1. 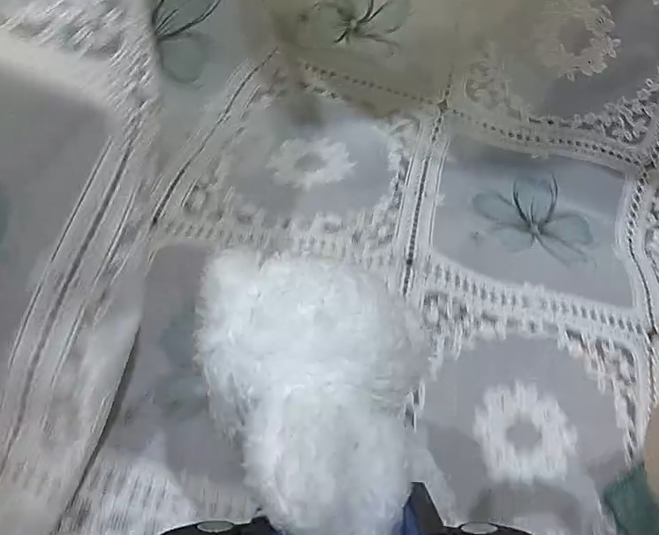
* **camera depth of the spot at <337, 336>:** 129 mm.
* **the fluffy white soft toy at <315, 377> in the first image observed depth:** 122 mm.
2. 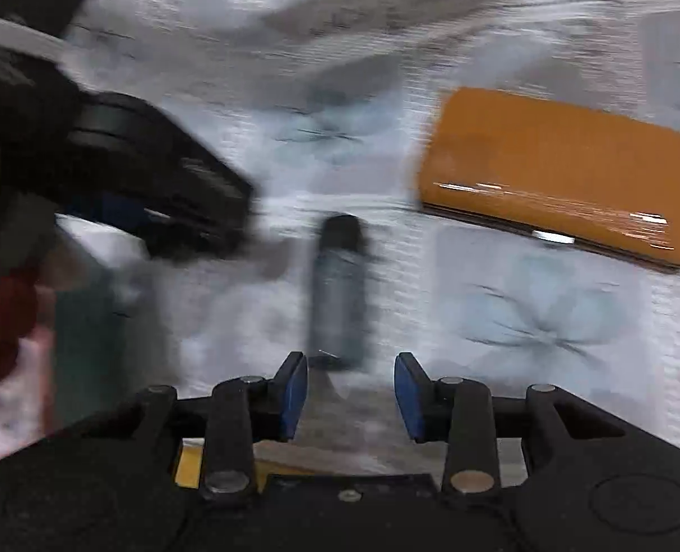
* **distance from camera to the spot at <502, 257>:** 178 mm.
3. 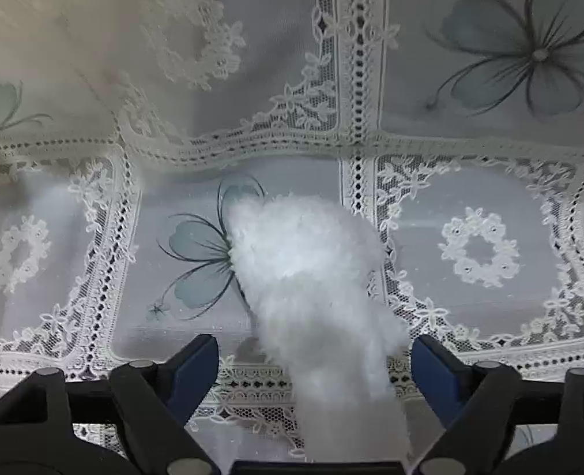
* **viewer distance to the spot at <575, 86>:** 127 mm.
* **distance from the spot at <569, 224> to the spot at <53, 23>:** 264 mm.
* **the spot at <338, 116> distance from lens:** 171 mm.
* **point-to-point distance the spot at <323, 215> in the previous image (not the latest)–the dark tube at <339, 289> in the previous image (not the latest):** 58 mm.
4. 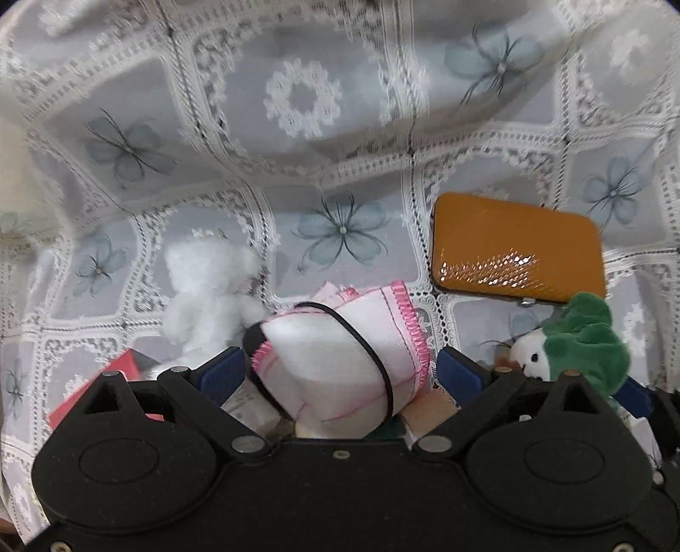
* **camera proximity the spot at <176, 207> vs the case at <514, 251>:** The case at <514, 251>.
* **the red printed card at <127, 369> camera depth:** 150 mm.
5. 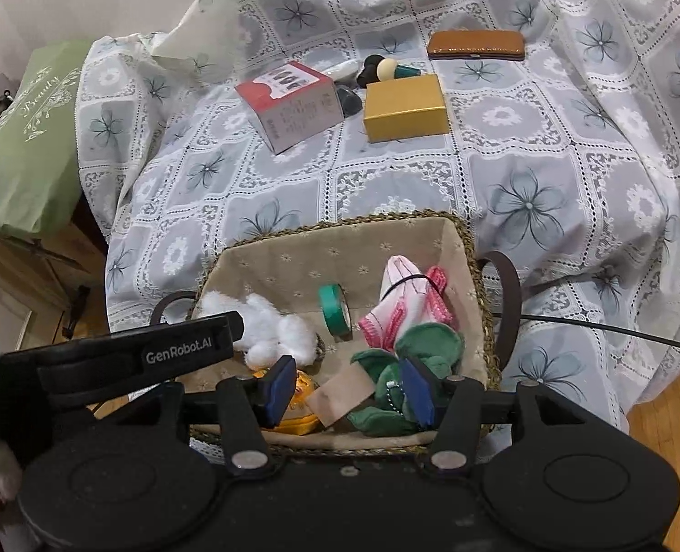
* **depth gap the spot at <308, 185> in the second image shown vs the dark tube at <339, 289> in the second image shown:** 58 mm.
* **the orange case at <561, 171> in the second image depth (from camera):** 168 mm.
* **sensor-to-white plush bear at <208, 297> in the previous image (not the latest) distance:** 183 mm.
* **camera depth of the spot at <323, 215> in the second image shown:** 219 mm.
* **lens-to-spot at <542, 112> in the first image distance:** 340 mm.
